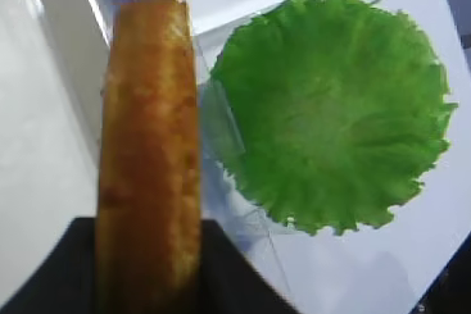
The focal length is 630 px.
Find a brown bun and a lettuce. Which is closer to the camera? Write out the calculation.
Brown bun: pixel (148, 222), depth: about 9.8 cm
Lettuce: pixel (334, 81), depth: about 30.6 cm
Compare the depths: 9.8 < 30.6
Closer: brown bun
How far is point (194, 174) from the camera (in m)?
0.10
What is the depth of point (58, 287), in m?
0.09
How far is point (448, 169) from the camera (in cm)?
53.9
